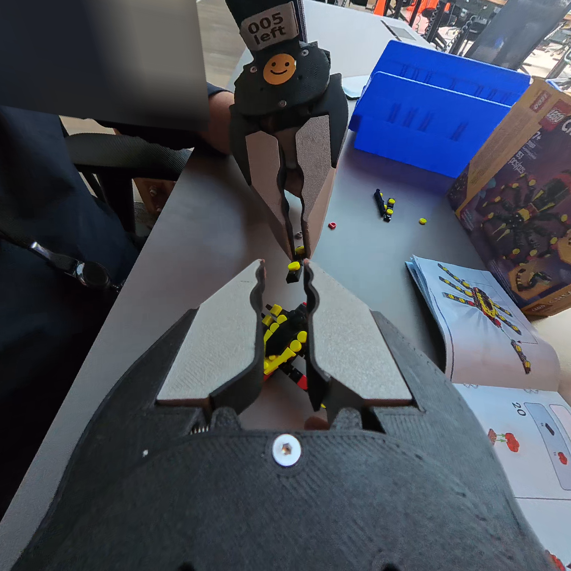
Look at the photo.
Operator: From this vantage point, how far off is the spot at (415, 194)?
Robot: 0.347 m, roughly.
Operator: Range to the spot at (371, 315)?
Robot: Estimated at 0.093 m.
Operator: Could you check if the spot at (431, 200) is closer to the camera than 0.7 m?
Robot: yes
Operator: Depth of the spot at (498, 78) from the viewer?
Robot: About 0.410 m from the camera.
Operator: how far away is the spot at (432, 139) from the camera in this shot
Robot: Depth: 0.350 m.
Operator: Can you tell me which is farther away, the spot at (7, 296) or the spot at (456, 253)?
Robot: That's the spot at (456, 253).
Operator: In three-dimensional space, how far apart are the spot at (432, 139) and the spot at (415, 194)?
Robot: That's roughly 0.086 m.
